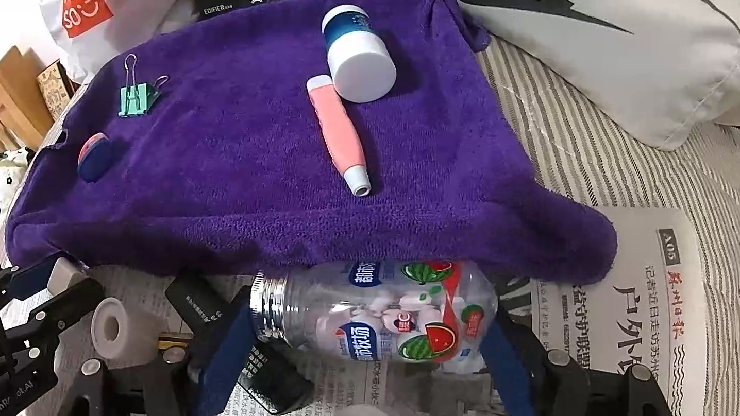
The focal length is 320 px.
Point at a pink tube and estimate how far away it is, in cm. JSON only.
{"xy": [341, 137], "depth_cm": 15.3}
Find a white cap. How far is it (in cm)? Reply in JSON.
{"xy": [355, 177], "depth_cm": 14.2}
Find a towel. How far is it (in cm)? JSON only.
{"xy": [226, 182], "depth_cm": 16.1}
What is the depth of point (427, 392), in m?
0.11
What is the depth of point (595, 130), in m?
0.17
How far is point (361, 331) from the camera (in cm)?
9.2
